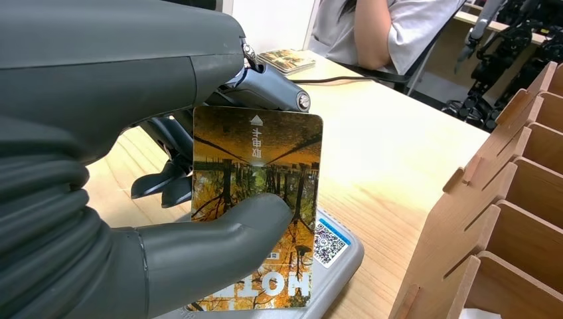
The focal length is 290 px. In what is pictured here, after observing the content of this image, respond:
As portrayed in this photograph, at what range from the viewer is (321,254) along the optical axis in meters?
0.14

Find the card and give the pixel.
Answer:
[257, 178]

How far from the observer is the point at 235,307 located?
0.377ft
